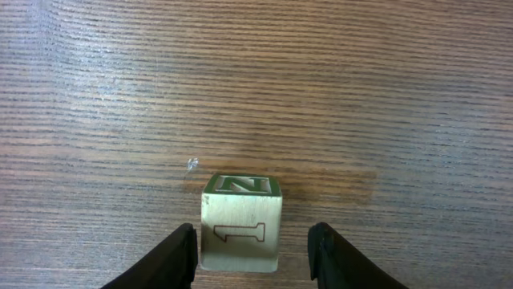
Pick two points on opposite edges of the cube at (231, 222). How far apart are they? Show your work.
Physical span ≈ 2.8 cm
Endpoints: (201, 221), (280, 224)
Span in the image = √((280 − 201)² + (224 − 221)²) = 79 px
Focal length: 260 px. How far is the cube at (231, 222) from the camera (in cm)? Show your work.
Depth = focal length × physical span / span in the image = 260 × 2.8 / 79 = 9.2 cm
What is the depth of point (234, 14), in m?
0.116
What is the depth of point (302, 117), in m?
0.121
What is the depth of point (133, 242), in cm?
12.6
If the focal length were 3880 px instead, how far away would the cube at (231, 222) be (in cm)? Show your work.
Depth = focal length × physical span / span in the image = 3880 × 2.8 / 79 = 137.5 cm
